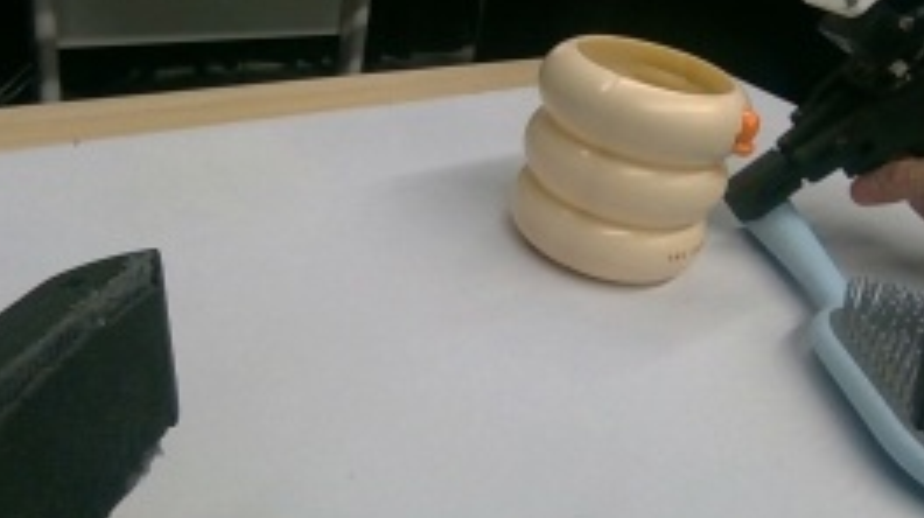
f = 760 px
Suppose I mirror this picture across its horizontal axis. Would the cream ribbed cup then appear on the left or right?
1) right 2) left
1
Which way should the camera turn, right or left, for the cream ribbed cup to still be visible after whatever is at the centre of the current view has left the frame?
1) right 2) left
1
